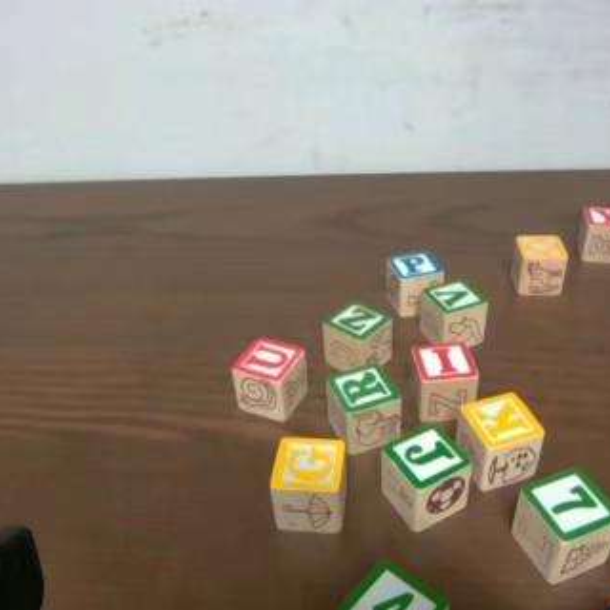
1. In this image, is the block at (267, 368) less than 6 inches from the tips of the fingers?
No.
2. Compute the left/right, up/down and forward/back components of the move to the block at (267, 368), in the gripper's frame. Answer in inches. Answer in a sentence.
It's 1.4 inches to the left, 3.3 inches down and 8.5 inches forward.
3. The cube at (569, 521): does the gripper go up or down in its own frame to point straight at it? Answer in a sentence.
In the tool frame, the vertical direction toward the cube at (569, 521) is down.
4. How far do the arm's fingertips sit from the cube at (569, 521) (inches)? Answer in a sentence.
The gap is 7.1 inches.
